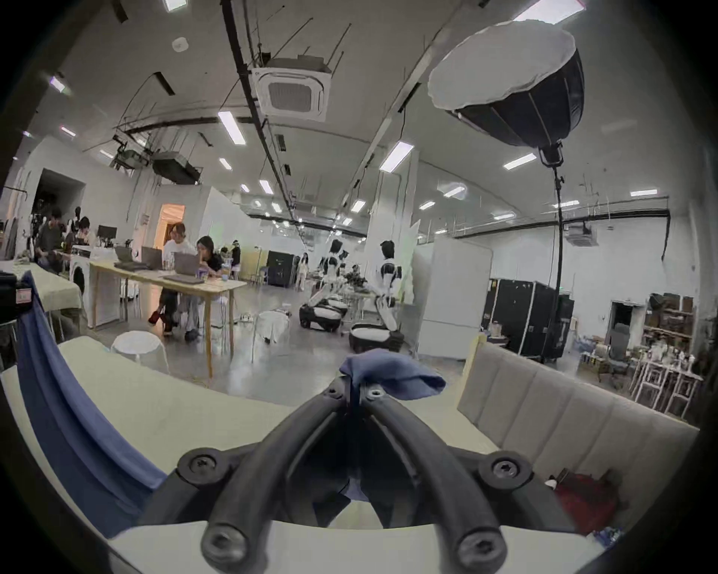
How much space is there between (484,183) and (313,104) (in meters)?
6.149

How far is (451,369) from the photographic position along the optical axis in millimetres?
2546

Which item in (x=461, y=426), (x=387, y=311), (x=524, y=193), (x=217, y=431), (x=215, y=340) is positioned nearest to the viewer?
(x=217, y=431)

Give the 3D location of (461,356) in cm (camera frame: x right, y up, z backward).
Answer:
(153.5, -103.8, -286.2)

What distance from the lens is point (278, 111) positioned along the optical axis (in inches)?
90.33

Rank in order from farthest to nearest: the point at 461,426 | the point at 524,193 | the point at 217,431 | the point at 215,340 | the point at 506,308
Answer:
the point at 524,193 → the point at 506,308 → the point at 215,340 → the point at 461,426 → the point at 217,431

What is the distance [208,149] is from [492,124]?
365.98 inches

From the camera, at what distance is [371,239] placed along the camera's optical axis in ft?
18.647

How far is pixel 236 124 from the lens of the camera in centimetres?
269.9

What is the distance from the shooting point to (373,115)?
398.9 cm

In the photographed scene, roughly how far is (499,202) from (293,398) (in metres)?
8.766

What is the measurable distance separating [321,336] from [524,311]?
11.386ft

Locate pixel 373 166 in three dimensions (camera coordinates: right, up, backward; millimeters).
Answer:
(486, 4041, -6359)

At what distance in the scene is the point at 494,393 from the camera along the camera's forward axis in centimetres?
64.9

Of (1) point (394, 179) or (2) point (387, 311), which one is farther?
(1) point (394, 179)

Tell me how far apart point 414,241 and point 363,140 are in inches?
156.44

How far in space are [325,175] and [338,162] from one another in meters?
1.218

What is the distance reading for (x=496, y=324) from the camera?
3.290 meters

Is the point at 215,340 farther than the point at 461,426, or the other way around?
the point at 215,340

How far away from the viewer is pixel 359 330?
8.968 feet

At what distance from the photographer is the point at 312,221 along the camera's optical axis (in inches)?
333.45

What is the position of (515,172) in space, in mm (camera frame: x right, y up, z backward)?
(4665, 3418, -4623)

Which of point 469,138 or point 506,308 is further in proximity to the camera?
point 469,138
